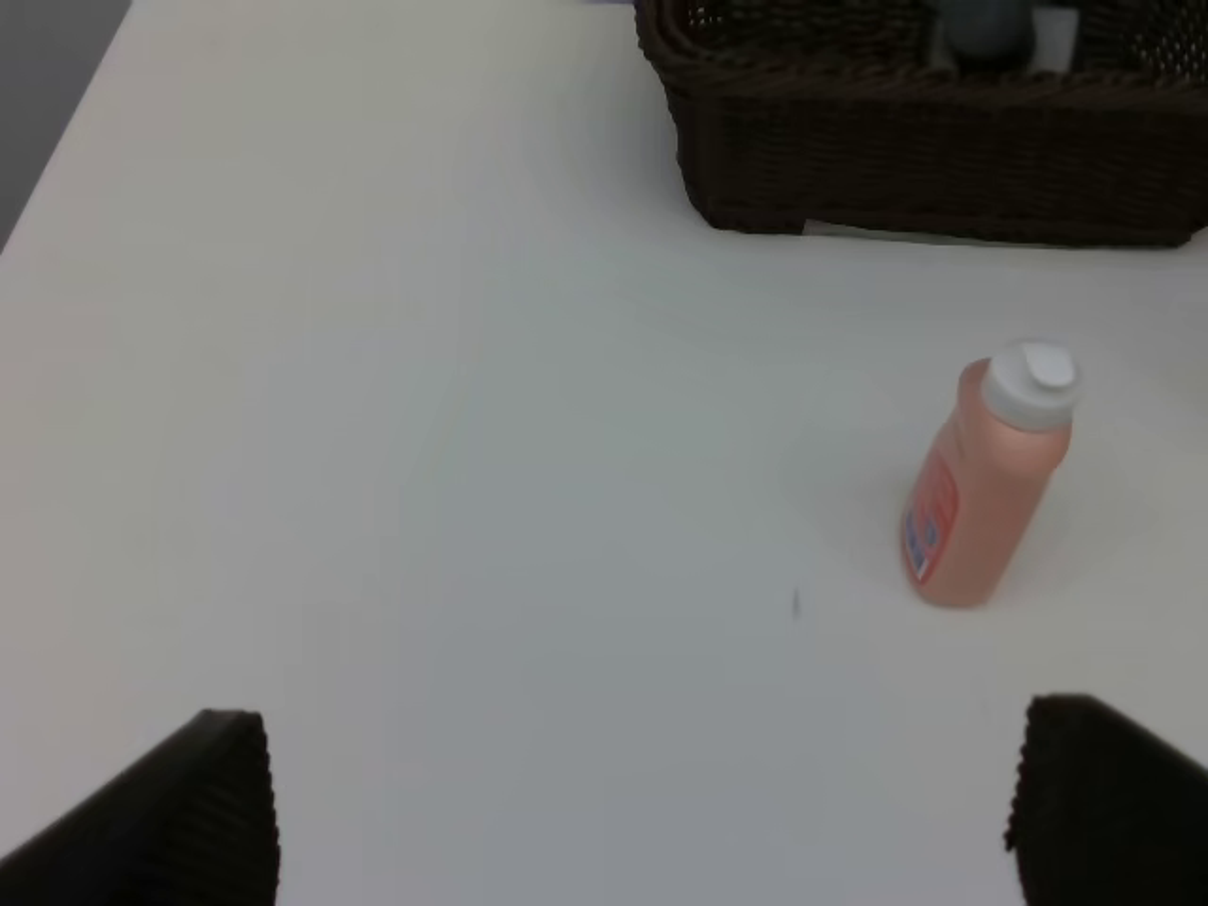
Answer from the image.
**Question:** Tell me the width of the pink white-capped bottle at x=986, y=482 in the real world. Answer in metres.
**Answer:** I'd say 0.04 m.

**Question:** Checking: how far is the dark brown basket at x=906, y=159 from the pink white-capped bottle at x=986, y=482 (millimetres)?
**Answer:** Roughly 185 mm.

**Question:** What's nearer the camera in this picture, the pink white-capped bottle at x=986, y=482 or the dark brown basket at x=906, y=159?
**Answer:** Pretty sure it's the pink white-capped bottle.

